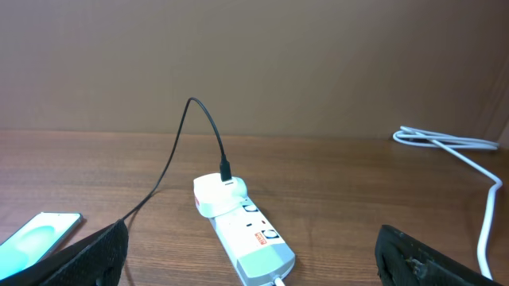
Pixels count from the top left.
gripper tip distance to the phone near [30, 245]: 0.367 metres
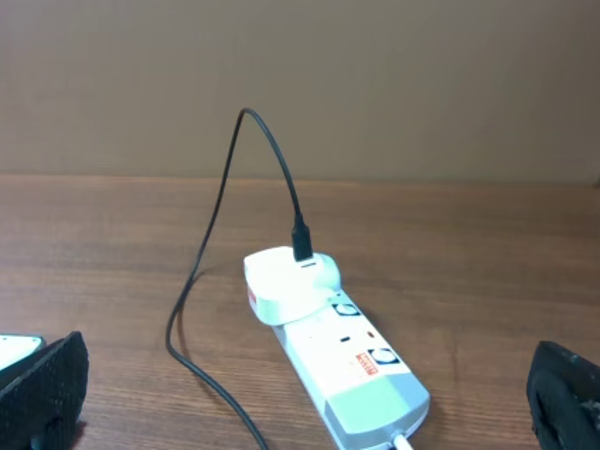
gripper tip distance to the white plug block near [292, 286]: 0.244 metres
